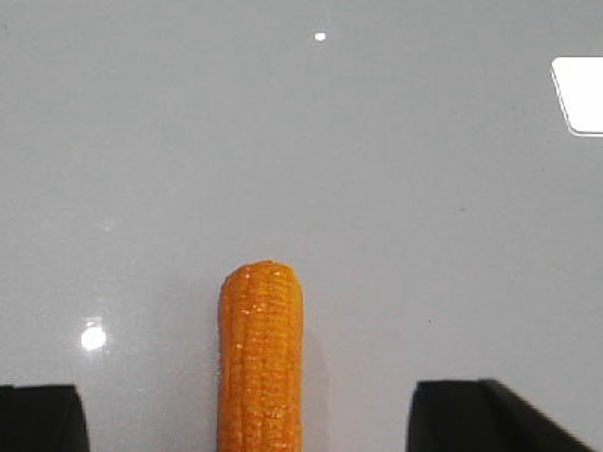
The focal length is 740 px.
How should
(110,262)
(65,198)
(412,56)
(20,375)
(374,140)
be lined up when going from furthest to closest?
(412,56) → (374,140) → (65,198) → (110,262) → (20,375)

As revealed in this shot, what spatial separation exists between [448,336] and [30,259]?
244 millimetres

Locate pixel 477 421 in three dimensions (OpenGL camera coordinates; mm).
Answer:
(23, -26, -103)

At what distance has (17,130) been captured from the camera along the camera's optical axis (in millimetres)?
499

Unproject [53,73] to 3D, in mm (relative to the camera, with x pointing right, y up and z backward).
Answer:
(-183, 113, -537)

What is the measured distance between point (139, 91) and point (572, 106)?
0.976 feet

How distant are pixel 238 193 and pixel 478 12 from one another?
25.6 centimetres

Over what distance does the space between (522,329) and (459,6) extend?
0.289 m

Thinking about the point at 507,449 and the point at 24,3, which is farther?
the point at 24,3

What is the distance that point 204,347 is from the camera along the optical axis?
1.306 feet

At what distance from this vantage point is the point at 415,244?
0.447 meters

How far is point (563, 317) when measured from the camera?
419 millimetres

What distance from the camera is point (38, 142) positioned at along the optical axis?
0.493 m

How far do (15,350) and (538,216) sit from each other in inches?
12.36

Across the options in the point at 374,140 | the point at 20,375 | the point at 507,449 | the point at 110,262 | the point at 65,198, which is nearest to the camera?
the point at 507,449

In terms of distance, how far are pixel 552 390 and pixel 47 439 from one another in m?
0.340

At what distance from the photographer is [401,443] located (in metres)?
0.369

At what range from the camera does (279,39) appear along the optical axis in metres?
0.567

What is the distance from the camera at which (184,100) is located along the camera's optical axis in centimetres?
52.3

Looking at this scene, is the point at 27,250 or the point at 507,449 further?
the point at 27,250

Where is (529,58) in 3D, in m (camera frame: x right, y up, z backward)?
(0.162, 0.120, -0.558)

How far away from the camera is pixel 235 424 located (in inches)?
12.92

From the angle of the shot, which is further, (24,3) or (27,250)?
(24,3)
